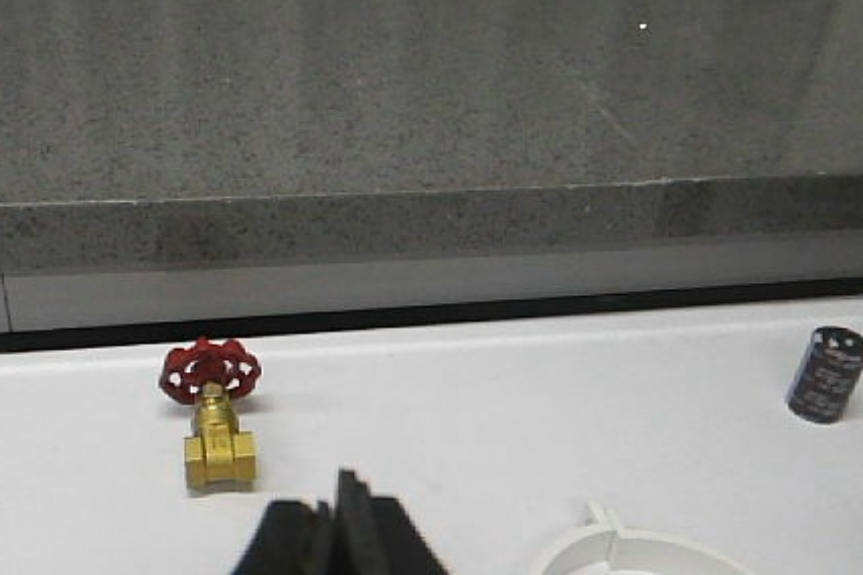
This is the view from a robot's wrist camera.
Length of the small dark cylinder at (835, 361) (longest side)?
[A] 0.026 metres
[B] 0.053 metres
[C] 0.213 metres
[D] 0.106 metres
B
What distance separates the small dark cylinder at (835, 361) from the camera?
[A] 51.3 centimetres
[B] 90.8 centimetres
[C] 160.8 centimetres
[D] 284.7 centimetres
A
